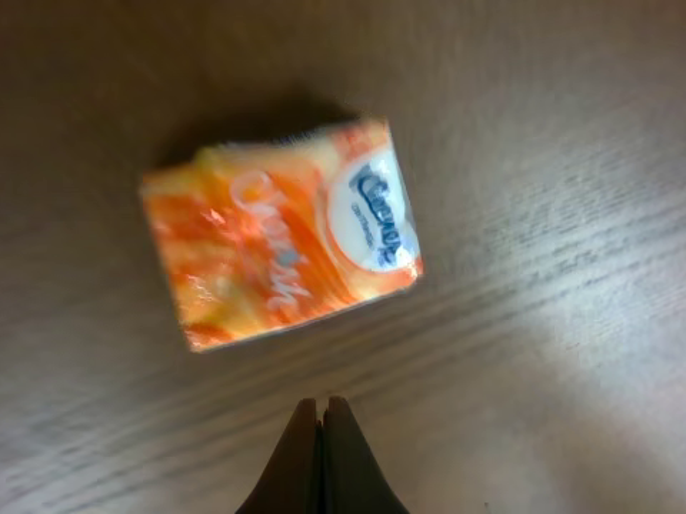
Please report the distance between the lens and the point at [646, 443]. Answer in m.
0.237 m from the camera.
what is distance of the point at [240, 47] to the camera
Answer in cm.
13.4 cm, roughly.
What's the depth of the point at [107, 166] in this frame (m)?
Approximately 0.138 m.
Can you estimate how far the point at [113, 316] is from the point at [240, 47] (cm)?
About 9.7 cm.
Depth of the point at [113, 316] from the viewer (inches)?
That's 6.1 in.
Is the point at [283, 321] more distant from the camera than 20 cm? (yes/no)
No
